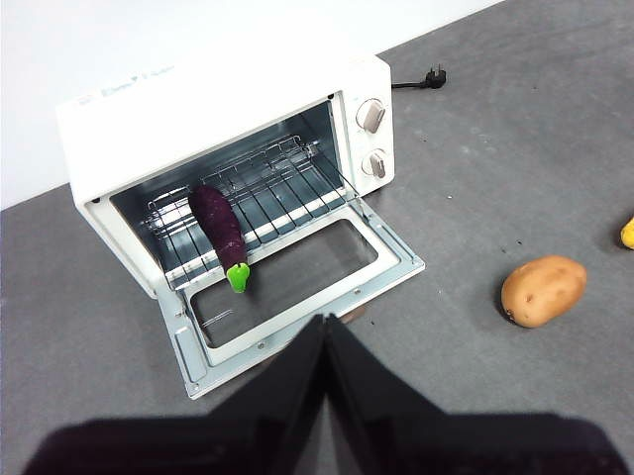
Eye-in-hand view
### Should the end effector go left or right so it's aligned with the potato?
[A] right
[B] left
A

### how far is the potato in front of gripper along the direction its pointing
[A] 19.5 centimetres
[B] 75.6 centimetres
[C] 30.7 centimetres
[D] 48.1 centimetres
C

